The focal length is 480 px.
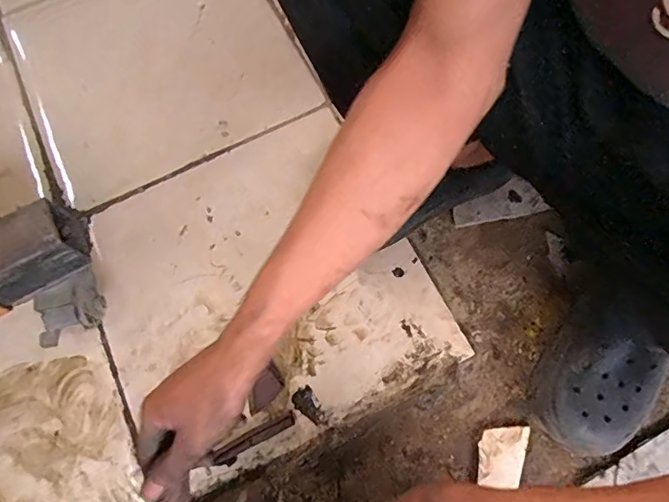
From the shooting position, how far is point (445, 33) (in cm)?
28.8

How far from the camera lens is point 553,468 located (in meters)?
0.523

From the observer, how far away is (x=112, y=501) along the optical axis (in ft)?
1.753

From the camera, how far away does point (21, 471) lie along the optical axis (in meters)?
0.547

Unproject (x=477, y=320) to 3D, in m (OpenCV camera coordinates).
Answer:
(0.175, 0.085, 0.583)

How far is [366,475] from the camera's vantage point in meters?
0.532

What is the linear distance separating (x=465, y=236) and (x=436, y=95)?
0.336 m

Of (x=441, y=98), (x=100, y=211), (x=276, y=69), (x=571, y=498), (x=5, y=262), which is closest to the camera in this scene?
(x=571, y=498)

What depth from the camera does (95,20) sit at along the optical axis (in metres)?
0.741

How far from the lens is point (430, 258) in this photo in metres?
0.607

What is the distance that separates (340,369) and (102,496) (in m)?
0.300

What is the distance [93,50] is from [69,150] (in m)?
0.171

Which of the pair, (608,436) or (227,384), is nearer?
(227,384)

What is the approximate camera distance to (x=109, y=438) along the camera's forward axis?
0.557 metres

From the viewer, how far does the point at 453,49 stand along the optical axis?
0.293m

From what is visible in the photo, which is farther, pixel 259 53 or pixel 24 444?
pixel 259 53

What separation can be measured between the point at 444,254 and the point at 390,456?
0.822ft

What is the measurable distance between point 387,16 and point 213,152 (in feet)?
1.063

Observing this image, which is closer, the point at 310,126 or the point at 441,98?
the point at 441,98

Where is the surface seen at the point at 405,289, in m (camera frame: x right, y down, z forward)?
(0.089, 0.048, 0.597)

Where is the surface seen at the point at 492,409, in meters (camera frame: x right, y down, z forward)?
(0.183, 0.183, 0.555)

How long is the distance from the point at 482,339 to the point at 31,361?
55.3 cm

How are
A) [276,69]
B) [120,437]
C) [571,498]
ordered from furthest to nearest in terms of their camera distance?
[276,69], [120,437], [571,498]
